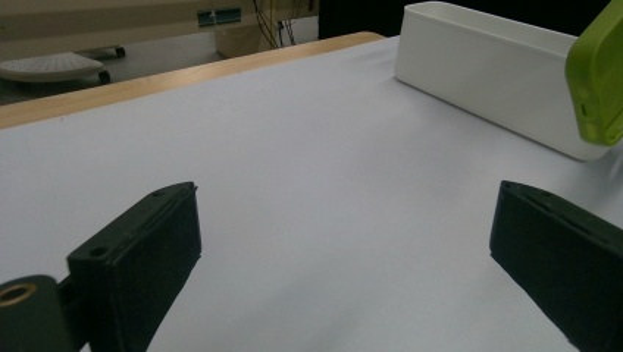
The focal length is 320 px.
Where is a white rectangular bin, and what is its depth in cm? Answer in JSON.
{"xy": [484, 60], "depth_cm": 35.7}
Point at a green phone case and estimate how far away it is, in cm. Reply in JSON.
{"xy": [594, 69], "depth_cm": 17.2}
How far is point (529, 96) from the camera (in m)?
0.339
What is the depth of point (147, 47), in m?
2.006
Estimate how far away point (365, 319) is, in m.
0.188
